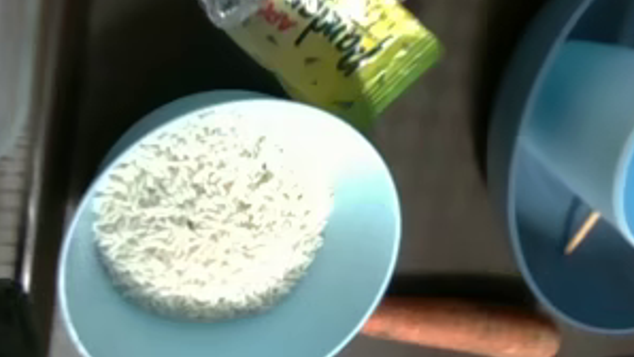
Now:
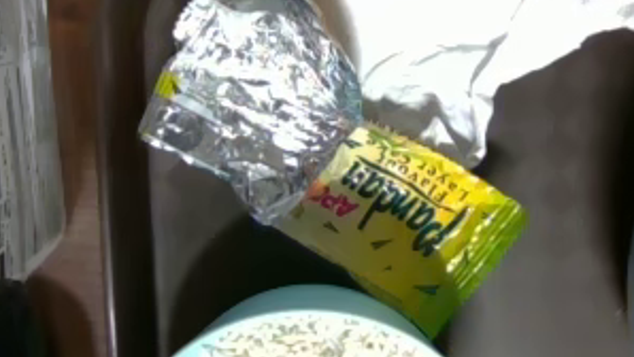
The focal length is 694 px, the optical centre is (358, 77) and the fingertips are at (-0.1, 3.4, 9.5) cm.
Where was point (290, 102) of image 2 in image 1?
out of view
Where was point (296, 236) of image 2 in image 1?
[242, 44]
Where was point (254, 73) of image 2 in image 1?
out of view
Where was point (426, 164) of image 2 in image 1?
out of view
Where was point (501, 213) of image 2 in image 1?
[418, 45]
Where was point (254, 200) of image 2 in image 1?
[211, 4]
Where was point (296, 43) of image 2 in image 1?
out of view
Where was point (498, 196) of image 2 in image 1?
[420, 29]
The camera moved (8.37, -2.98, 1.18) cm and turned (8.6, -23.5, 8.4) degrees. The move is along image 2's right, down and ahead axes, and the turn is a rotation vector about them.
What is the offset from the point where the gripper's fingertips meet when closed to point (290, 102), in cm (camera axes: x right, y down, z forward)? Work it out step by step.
Same point in image 1: out of view, so can't triangulate
Depth ≈ 22.6 cm
Right of the camera = (x - centre x) · depth / focal length = (290 - 358) · 22.6 / 694 = -2.2 cm
Down from the camera = (y - centre y) · depth / focal length = (102 - 77) · 22.6 / 694 = 0.8 cm
Offset = (right, down, depth) - fingertips = (-2.2, 0.8, 22.6) - (-0.1, 3.4, 9.5) = (-2.1, -2.6, 13.1) cm
Would the fingertips close on that exact spot? no
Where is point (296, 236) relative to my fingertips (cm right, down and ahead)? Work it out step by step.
Same point in image 1: (242, 44)
Lens distortion: small
With the camera's turn undone = (242, 44) rotated by (-8.6, 23.5, -8.4) degrees = (535, 146)
Disparity in x = 535 - 296 = 239 px
Pixels from centre = 535 - 358 = 177 px
Depth = (focal length · move right - pixels from centre · move ahead) / disparity = (694 · 8.37 - 177 · 1.18) / 239 = (5808.78 - 208.86) / 239 = 5599.92 / 239 = 23.4 cm
Right of the camera = (x - centre x) · depth / focal length = (296 - 358) · 23.4 / 694 = -2.1 cm
Down from the camera = (y - centre y) · depth / focal length = (236 - 77) · 23.4 / 694 = 5.4 cm
Offset = (right, down, depth) - fingertips = (-2.1, 5.4, 23.4) - (-0.1, 3.4, 9.5) = (-2.0, 2.0, 13.9) cm
Would the fingertips close on that exact spot? no
